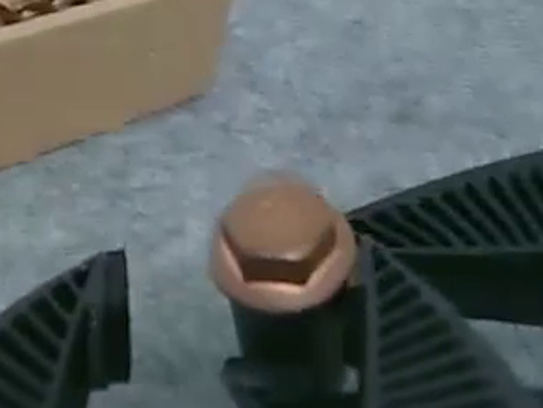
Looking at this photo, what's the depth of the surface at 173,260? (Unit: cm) 32.4
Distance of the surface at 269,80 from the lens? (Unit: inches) 16.1
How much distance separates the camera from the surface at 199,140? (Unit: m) 0.371
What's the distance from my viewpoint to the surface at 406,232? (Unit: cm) 14.9
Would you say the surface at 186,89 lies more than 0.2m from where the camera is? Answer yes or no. yes
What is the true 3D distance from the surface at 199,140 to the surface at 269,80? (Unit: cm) 5.9
